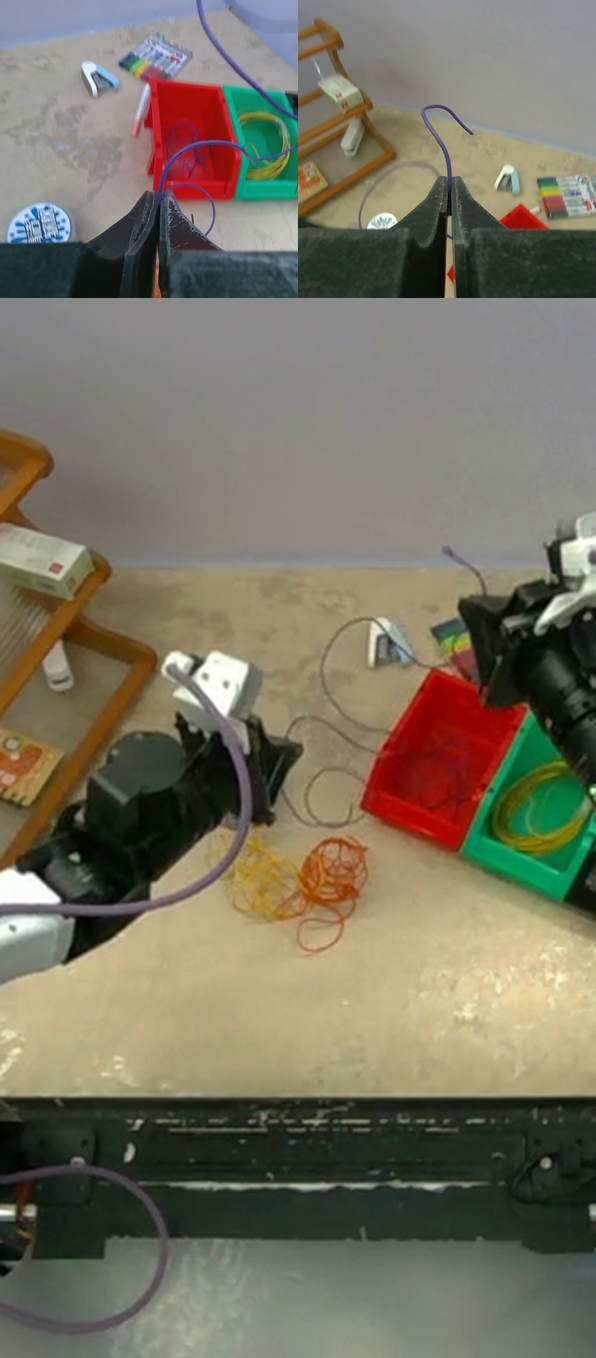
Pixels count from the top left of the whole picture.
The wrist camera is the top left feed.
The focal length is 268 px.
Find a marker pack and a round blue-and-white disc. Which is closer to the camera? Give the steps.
Marker pack: pixel (155, 55), depth ≈ 54.6 cm
Round blue-and-white disc: pixel (40, 223), depth ≈ 27.1 cm
Depths: 27.1 < 54.6
Closer to the camera: round blue-and-white disc
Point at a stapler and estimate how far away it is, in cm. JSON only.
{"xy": [96, 77], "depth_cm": 46.3}
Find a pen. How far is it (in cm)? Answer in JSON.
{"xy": [141, 108], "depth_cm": 46.6}
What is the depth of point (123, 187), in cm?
38.9
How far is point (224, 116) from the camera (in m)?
0.405
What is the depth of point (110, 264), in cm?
4.2
